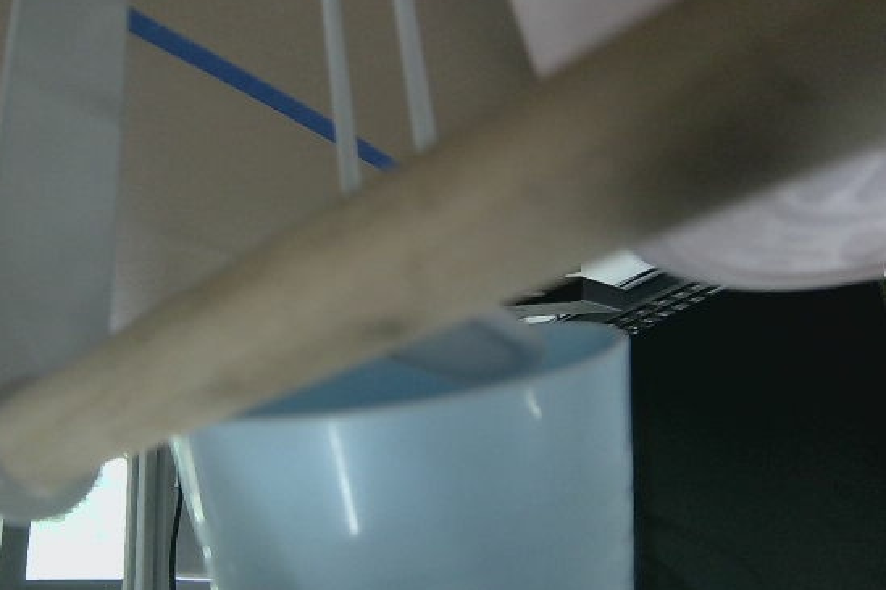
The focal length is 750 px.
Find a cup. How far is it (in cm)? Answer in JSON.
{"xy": [415, 534], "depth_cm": 9.9}
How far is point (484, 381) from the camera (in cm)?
11.2
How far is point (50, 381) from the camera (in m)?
0.085
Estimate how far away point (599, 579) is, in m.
0.114
